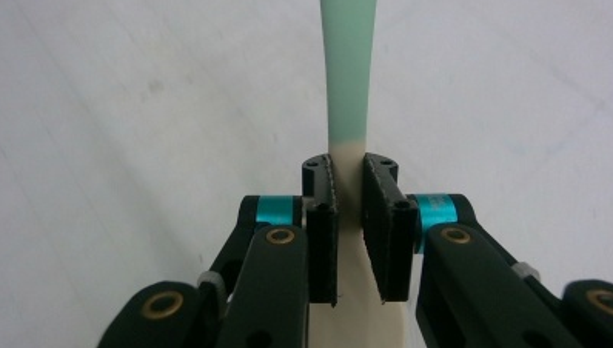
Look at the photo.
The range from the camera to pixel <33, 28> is 22.2 cm.
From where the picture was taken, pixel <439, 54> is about 22.0 cm away.
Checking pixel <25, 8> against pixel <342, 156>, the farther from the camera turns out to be pixel <25, 8>.
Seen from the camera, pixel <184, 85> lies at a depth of 20.6 cm.
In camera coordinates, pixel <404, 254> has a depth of 7.7 cm.
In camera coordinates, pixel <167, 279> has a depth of 16.1 cm.
